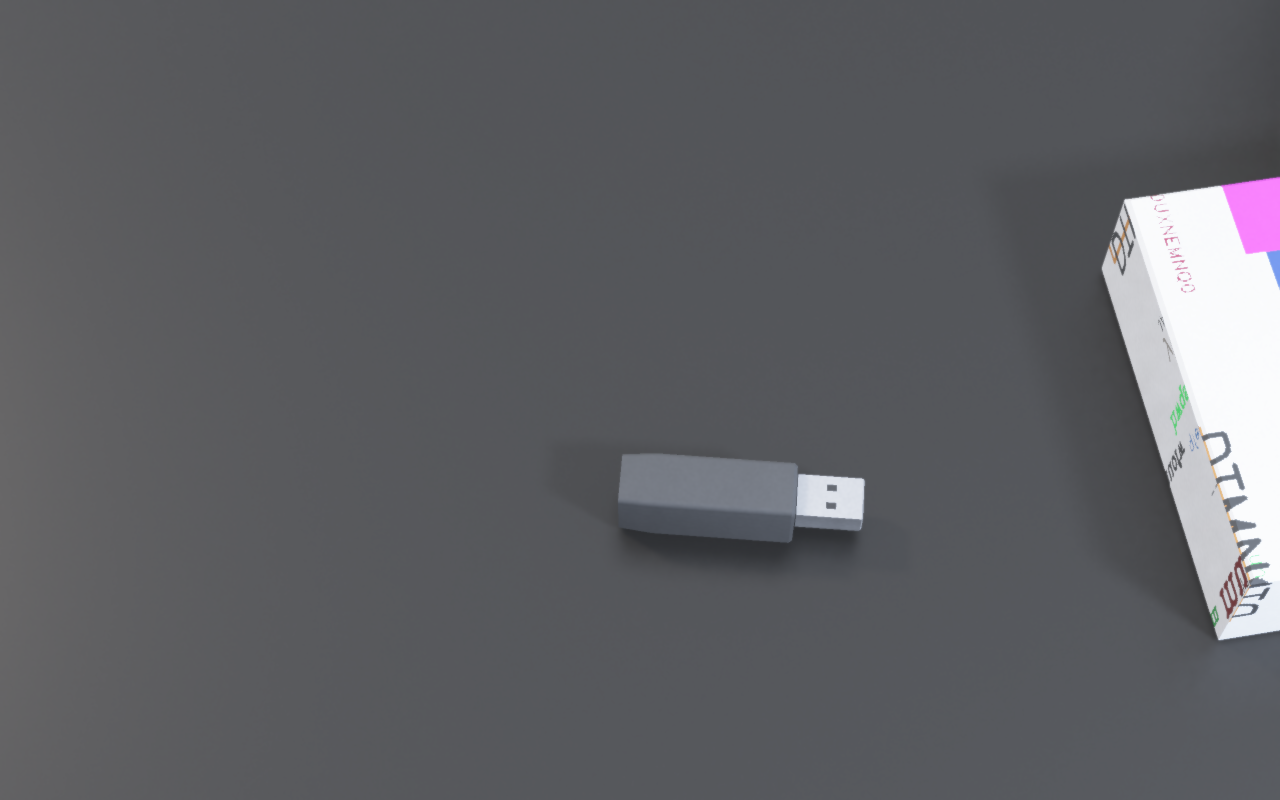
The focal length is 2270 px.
**What's the z-distance of pixel (418, 266) from the camera? Say it as you would aloud.**
Forty-four centimetres

**i need the depth for the plug at (732, 498)
Say it as you would aloud.**
Forty centimetres

**What's the spatial distance between pixel (269, 488) and the plug at (732, 498)? Say it as you would aloud.**
Nine centimetres

**Compute the depth of pixel (242, 677) in camera coordinates. Say it as you would aloud.**
Forty centimetres

**Quick sanity check: pixel (1170, 307) more than 31 centimetres out from the camera?**
Yes

